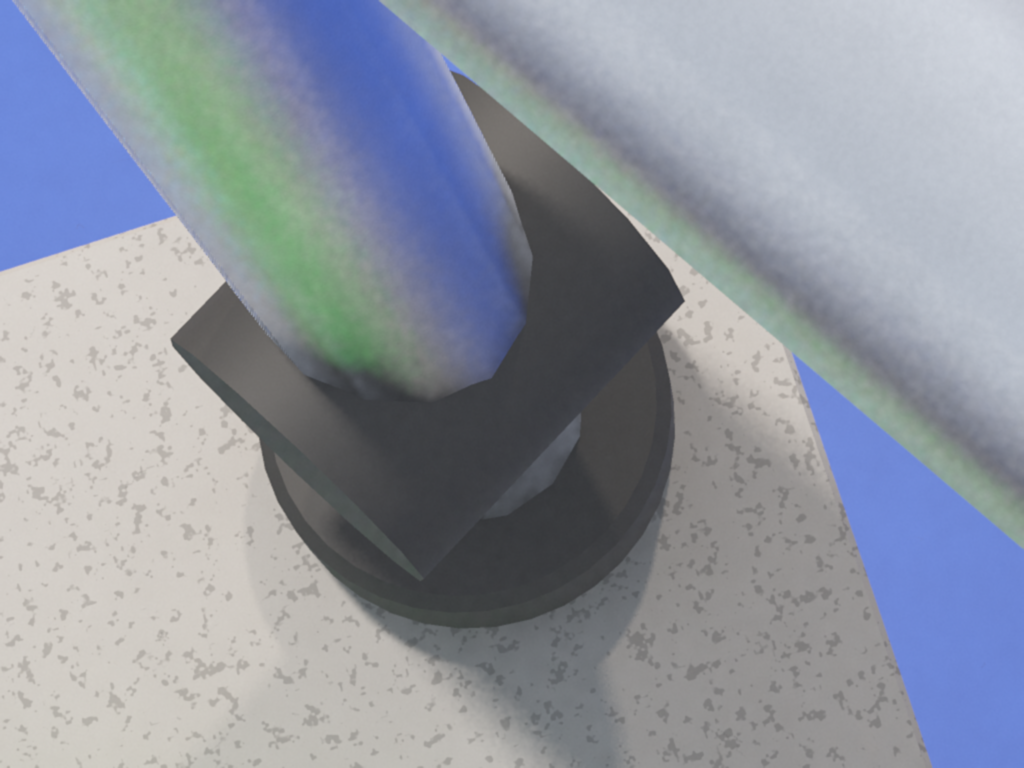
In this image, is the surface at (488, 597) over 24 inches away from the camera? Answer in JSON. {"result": true}
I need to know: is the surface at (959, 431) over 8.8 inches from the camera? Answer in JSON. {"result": true}
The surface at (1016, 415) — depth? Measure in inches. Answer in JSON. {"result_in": 15.7}
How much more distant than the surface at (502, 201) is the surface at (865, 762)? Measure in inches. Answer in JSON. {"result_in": 6.4}
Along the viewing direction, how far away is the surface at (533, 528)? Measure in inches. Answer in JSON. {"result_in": 36.9}
